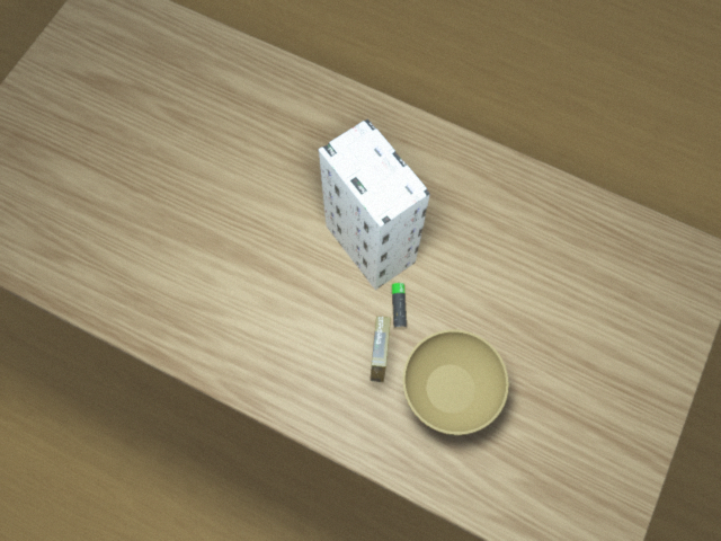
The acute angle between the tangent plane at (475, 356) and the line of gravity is 38°.
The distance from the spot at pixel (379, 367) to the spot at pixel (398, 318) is 12 cm.
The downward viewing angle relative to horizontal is 70°.
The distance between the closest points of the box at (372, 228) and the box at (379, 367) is 7 cm.
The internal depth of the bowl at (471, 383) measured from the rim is 6 cm.
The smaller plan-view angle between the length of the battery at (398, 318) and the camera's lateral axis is 88°.
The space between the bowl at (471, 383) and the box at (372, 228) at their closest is 12 cm.
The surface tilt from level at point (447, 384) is 0°.
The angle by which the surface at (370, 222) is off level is 89°.
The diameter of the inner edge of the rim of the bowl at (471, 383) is 14 cm.
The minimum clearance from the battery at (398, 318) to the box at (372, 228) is 1 cm.
